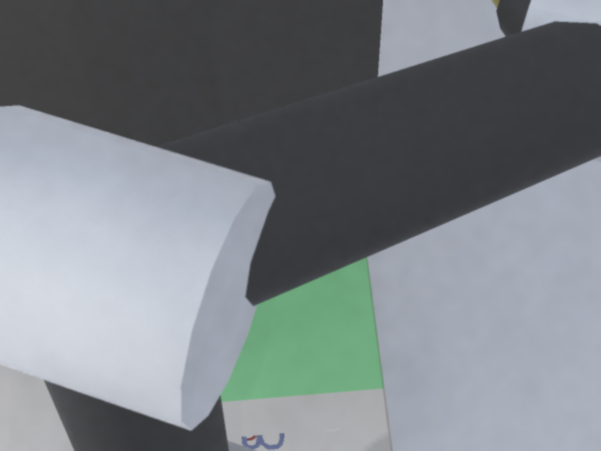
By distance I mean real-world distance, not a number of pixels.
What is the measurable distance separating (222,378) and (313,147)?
0.101 meters

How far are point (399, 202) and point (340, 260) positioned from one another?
0.118ft

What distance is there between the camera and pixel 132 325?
18.15 inches

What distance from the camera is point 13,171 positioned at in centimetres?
47.7

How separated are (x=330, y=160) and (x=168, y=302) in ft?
0.381

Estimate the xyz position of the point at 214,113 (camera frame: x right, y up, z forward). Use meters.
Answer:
(-0.065, 0.085, 1.001)

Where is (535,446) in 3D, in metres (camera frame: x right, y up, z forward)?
(0.305, -0.287, 1.705)

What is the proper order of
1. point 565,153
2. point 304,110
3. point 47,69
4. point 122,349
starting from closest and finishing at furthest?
point 122,349
point 304,110
point 565,153
point 47,69

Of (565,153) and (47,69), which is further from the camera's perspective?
(47,69)

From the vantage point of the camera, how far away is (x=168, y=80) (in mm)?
961

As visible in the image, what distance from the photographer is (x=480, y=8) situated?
207.6 centimetres

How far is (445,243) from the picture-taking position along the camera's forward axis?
1.860 meters

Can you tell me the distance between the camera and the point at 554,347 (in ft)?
5.830

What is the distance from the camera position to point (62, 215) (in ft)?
1.535

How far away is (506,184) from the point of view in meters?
0.622

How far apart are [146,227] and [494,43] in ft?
0.827

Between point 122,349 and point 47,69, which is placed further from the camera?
point 47,69

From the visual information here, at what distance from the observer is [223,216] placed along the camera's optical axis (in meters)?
0.467

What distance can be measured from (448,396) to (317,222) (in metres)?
1.243

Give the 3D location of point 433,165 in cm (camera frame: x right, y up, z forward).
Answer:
(5.8, 2.6, 57.7)

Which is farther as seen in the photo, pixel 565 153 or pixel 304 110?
pixel 565 153

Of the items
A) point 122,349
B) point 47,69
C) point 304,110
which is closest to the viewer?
point 122,349

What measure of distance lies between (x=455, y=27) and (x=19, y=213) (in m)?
1.653
